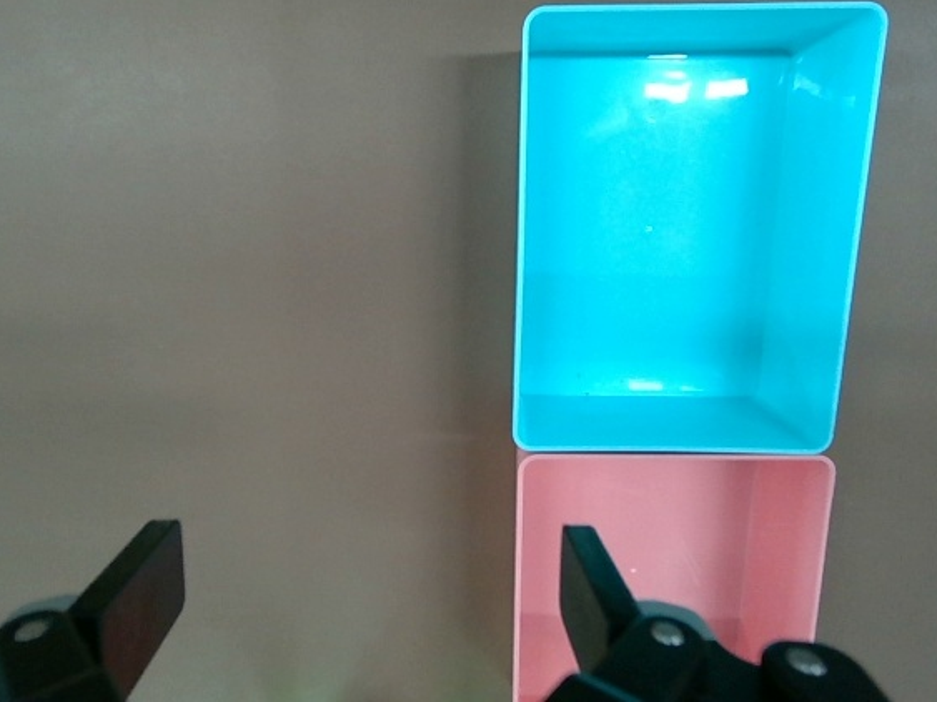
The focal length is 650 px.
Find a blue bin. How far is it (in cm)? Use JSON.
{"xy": [694, 137], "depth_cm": 54.0}
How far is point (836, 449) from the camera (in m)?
0.584
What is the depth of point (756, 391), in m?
0.577
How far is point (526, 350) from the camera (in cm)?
58.2
